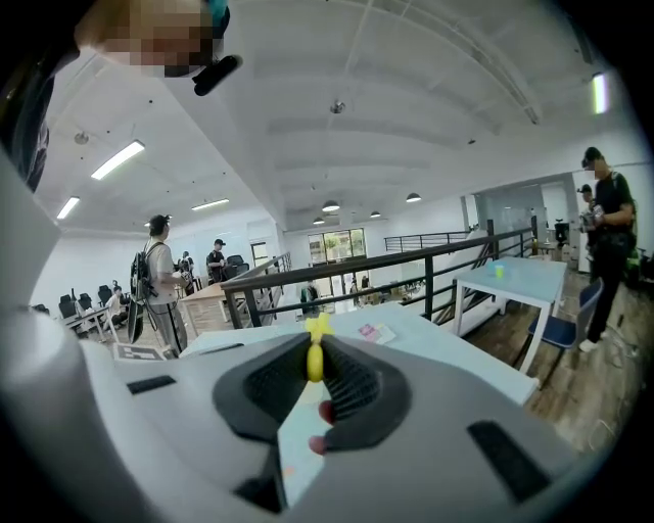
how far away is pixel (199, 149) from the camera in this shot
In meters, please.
2.407 m

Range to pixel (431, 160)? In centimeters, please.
409.0 cm

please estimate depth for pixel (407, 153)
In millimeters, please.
3781 mm

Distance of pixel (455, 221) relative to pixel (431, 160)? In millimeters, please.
2241 mm

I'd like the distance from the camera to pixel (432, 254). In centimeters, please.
109.5 cm

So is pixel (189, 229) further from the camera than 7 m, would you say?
no

